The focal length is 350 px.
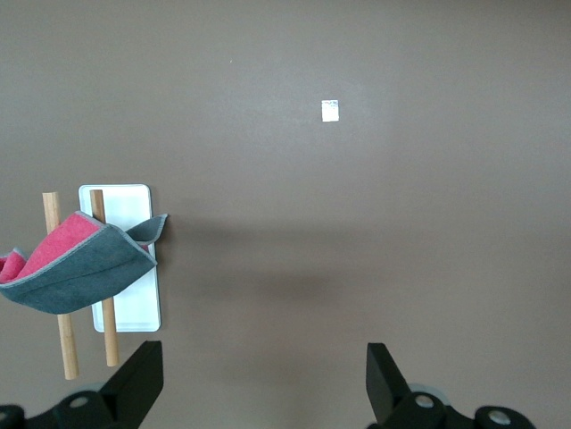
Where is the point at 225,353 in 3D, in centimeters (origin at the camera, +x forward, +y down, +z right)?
(58.5, 22.9, -10.7)

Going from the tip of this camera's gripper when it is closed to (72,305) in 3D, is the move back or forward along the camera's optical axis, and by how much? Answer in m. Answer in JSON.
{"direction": "forward", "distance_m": 0.260}

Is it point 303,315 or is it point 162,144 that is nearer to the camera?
point 162,144

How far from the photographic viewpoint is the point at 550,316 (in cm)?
58.0

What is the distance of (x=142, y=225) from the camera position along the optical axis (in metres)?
0.510

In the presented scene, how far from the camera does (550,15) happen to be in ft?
1.645

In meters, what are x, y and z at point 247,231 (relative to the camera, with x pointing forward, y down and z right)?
(0.550, 0.022, -0.065)

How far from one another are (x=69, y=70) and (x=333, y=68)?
39.0cm

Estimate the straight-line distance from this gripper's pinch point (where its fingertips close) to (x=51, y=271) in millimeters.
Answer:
340

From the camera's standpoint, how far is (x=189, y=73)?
0.508 meters

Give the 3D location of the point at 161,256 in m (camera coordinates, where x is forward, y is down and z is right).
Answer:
(0.555, 0.061, -0.205)

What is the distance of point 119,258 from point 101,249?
0.029 meters

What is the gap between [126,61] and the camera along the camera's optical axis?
19.84 inches

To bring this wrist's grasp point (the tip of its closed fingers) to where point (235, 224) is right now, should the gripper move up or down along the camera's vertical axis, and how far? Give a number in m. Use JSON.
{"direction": "up", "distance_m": 0.052}

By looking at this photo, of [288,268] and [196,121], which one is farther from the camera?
[288,268]

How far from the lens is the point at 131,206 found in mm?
535

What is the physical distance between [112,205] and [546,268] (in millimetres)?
708

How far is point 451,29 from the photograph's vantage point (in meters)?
0.502

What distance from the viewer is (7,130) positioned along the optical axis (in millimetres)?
519

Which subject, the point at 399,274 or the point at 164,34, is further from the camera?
the point at 399,274

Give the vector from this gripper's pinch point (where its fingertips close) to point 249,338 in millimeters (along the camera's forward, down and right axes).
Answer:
(416, 139, -55)

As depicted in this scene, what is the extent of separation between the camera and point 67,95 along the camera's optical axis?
20.13 inches

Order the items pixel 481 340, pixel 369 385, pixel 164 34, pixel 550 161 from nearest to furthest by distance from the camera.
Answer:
1. pixel 369 385
2. pixel 164 34
3. pixel 550 161
4. pixel 481 340

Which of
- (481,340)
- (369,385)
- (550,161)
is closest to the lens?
(369,385)

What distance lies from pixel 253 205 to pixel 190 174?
0.354 ft

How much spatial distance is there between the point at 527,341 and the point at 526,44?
0.479 m

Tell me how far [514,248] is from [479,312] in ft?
0.396
